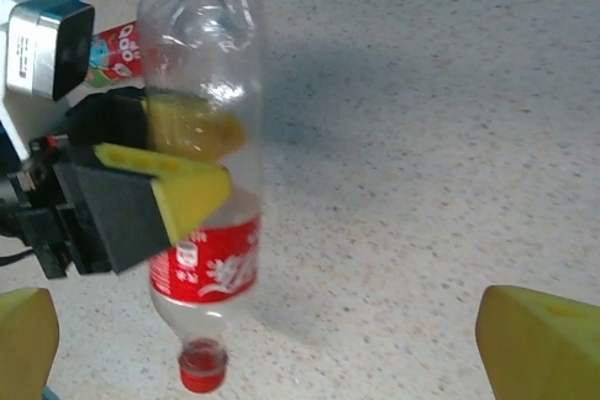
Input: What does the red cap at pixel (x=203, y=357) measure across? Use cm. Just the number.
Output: 2.8
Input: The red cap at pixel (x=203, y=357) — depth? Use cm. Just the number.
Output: 28.4
